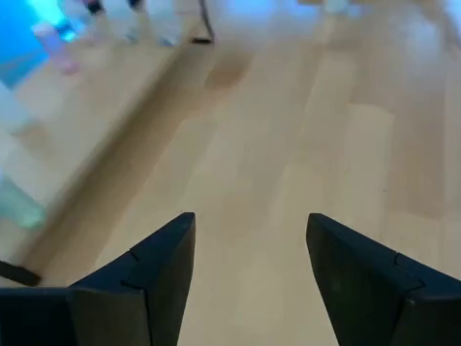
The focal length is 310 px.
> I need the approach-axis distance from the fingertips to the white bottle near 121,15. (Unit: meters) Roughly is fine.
0.36 meters
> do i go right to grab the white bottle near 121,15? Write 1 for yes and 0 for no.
0
